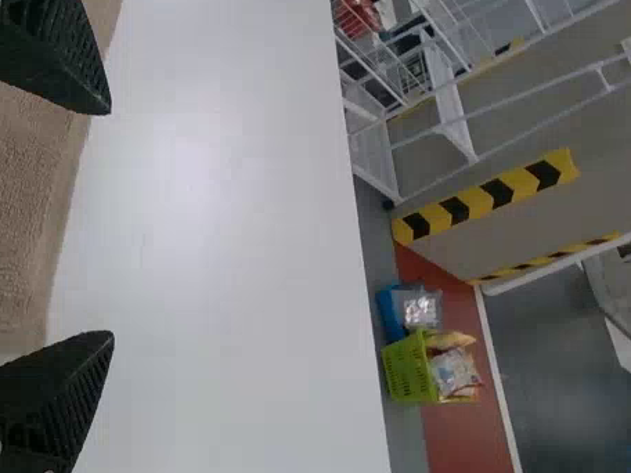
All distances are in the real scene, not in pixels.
How far is pixel column 368, row 47 away from pixel column 226, row 194? 1.85 m
what's the real distance pixel column 419, row 281 to pixel column 472, row 53 1.04 m
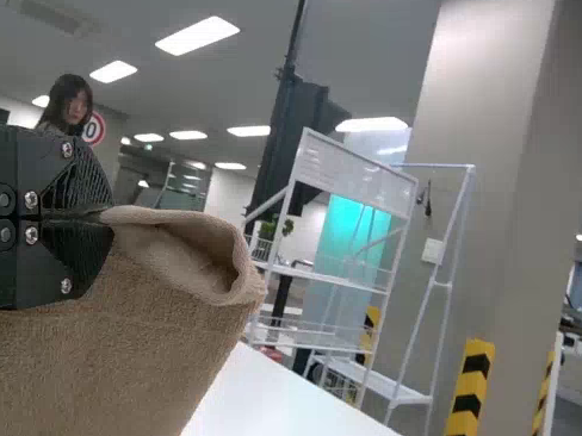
How far is pixel column 236, row 89 away from pixel column 517, row 419? 4.51 m
what's the real distance pixel column 320, row 366 to pixel column 502, row 400 0.90 m
